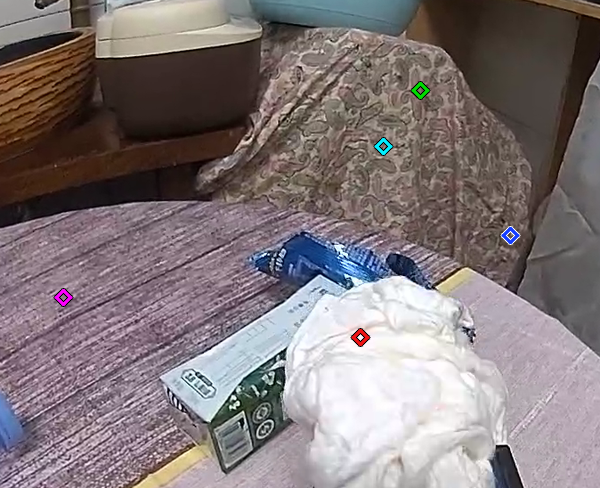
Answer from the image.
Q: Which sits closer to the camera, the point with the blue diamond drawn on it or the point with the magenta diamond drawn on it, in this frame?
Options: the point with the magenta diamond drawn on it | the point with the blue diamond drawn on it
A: the point with the magenta diamond drawn on it
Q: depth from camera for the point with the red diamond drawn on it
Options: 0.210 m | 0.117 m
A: 0.117 m
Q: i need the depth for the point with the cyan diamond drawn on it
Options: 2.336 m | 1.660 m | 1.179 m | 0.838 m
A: 0.838 m
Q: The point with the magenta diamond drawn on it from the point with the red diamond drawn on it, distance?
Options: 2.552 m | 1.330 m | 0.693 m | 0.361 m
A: 0.361 m
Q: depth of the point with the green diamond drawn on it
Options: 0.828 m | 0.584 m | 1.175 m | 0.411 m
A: 0.828 m
